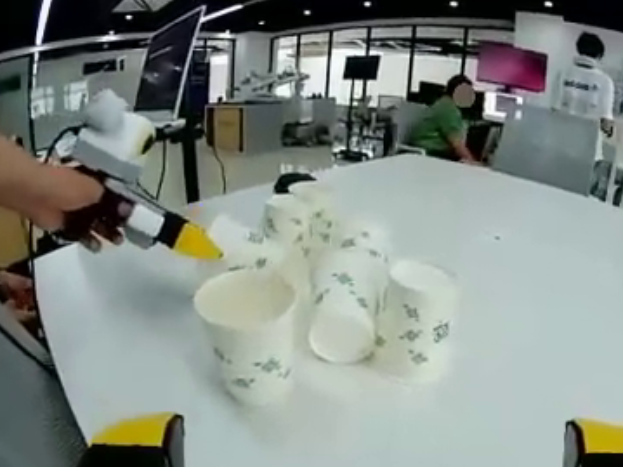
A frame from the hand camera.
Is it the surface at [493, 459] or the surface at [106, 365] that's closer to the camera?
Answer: The surface at [493, 459].
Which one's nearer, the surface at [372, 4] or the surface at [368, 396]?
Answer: The surface at [368, 396].
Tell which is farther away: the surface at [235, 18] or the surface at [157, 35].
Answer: The surface at [235, 18].
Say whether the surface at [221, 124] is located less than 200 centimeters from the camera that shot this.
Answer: Nope.
